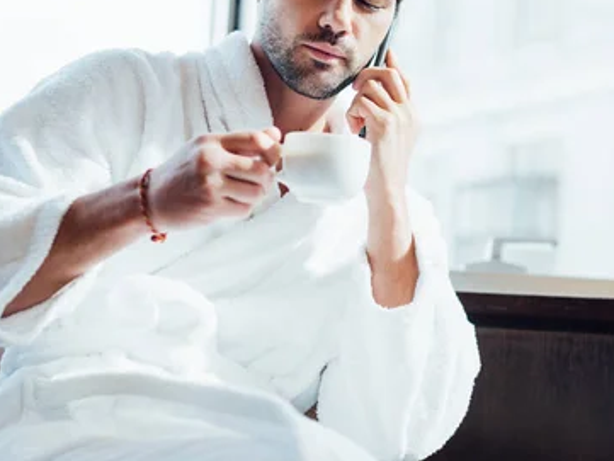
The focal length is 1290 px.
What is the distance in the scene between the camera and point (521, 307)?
2.45 meters

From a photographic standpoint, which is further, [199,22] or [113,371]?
[199,22]

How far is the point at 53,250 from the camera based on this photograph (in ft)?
4.71

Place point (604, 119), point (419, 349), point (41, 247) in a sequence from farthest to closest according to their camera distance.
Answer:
point (604, 119) → point (419, 349) → point (41, 247)

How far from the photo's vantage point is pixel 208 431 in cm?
140

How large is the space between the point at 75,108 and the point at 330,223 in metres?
0.41

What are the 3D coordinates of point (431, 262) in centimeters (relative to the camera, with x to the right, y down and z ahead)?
(17, 4, 179)

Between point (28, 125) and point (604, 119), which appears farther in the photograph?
point (604, 119)

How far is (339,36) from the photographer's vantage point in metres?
1.77

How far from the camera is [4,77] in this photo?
238 centimetres

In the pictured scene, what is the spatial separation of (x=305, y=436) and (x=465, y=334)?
0.65 meters

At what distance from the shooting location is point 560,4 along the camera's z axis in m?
2.64

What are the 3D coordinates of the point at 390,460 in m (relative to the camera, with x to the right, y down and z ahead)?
(0.12, 0.32, 1.84)

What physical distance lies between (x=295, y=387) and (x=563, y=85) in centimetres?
109

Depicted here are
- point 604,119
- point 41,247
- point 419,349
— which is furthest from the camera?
point 604,119

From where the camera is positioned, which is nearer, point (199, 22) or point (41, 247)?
point (41, 247)

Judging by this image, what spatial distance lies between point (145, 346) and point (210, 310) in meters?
0.11

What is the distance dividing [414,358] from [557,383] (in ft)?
2.64

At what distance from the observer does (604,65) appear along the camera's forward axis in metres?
2.59

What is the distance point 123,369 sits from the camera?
154 centimetres

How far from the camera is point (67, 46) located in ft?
8.19

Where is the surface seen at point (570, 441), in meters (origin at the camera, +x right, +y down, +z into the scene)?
(0.50, 0.40, 2.45)

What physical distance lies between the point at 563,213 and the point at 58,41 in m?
1.06
